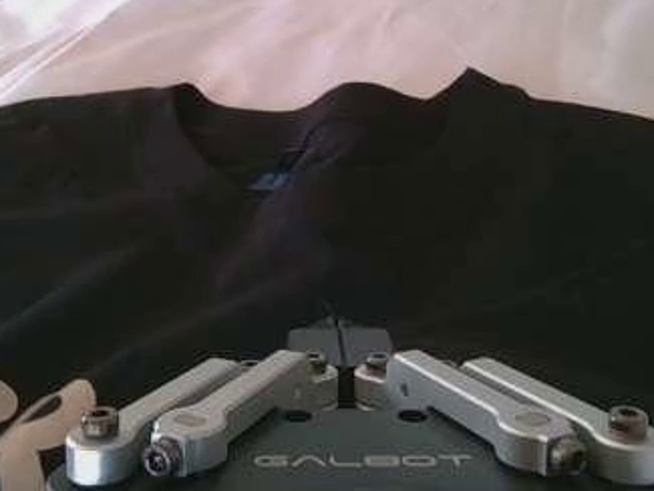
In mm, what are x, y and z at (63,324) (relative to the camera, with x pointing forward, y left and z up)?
(291, 97, -29)

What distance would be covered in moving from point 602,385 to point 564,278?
48 millimetres

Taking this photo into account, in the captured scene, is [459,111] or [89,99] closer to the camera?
[459,111]

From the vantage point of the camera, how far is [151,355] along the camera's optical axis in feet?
0.895

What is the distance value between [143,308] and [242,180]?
0.086m

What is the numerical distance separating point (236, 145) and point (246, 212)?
5.4cm

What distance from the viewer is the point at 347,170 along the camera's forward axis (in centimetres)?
32.8

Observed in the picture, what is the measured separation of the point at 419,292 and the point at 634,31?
215 millimetres

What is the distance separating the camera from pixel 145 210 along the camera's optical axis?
1.135 ft

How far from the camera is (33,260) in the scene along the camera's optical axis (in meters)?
0.328

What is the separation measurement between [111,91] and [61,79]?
6.5 centimetres

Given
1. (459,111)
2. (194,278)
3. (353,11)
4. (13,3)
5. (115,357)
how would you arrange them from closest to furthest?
(115,357)
(194,278)
(459,111)
(353,11)
(13,3)

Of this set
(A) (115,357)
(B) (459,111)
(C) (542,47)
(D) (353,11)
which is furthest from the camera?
(D) (353,11)

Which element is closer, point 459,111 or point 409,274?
point 409,274

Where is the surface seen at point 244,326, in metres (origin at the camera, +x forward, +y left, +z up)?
(0.279, 0.029, -0.028)

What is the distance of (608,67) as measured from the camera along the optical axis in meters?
0.381

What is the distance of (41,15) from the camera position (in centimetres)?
61.4

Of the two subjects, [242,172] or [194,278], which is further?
[242,172]

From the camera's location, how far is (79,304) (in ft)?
0.978

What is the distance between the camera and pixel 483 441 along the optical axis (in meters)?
0.140

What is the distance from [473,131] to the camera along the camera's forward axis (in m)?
0.344

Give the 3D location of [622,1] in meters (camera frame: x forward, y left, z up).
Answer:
(0.434, -0.166, 0.137)

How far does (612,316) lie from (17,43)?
473 millimetres
